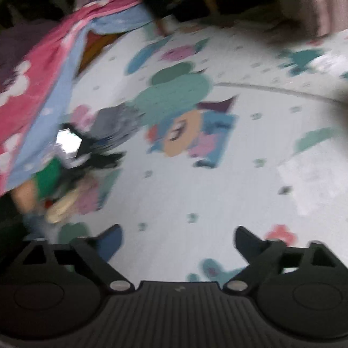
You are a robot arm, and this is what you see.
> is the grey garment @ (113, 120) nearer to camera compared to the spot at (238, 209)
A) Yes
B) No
B)
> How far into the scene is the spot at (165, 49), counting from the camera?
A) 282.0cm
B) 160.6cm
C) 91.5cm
C)
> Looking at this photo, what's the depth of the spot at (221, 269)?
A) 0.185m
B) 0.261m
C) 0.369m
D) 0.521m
C)
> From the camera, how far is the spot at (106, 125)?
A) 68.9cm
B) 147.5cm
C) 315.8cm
A)
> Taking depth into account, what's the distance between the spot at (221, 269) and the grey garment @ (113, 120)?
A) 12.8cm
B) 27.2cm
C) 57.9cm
C)
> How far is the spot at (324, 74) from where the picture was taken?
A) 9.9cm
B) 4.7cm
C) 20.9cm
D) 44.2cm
D)
